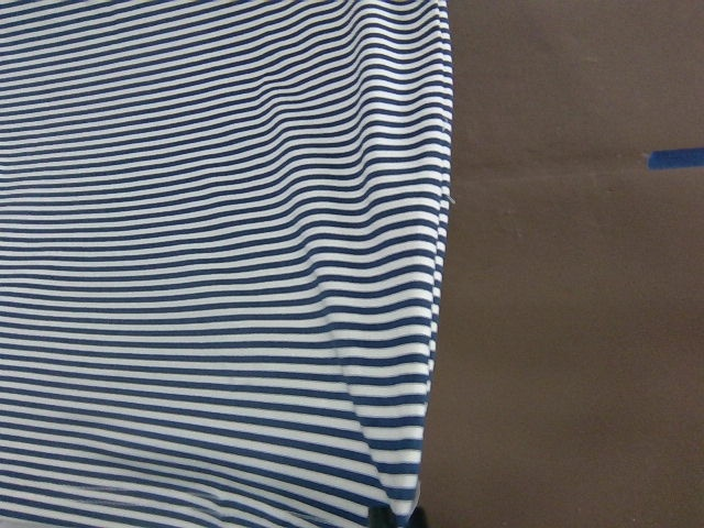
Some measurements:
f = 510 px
Query: how much behind the point at 426,263 is the point at 22,223
Options: 6.9 inches | 3.3 inches
Result: 3.3 inches
Query: Distance of the point at 235,353 from the lens?
Options: 8.9 inches | 5.1 inches
Result: 8.9 inches
Query: At what distance from the camera does the point at 431,458 appear?
Options: 13.0 inches | 23.2 inches
Result: 13.0 inches
